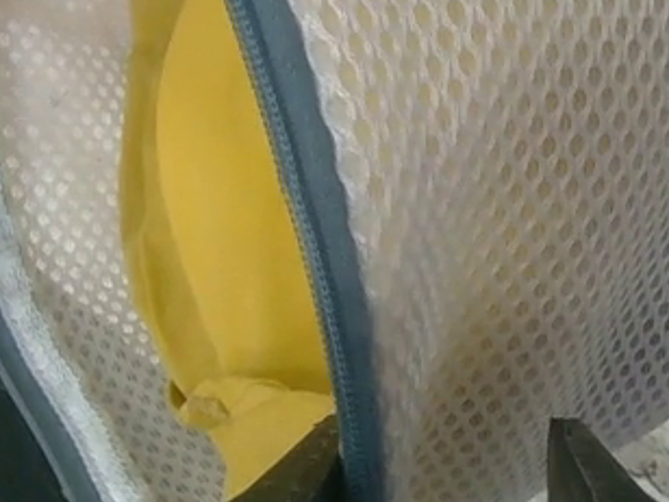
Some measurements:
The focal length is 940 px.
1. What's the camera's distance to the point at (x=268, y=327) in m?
The range from the camera to the point at (x=268, y=327) is 0.196 metres.
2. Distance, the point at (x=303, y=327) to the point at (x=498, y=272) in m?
The vector from the point at (x=303, y=327) to the point at (x=498, y=272) has a length of 0.068 metres.
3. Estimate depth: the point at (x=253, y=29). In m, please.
The point at (x=253, y=29) is at a depth of 0.112 metres.
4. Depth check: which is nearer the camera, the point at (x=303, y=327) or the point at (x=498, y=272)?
In this photo, of the point at (x=303, y=327) and the point at (x=498, y=272), the one closer to the camera is the point at (x=498, y=272).
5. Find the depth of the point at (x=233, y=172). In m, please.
In camera coordinates, the point at (x=233, y=172) has a depth of 0.205 metres.
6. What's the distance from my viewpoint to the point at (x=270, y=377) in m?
The distance between the lens and the point at (x=270, y=377) is 0.191 metres.
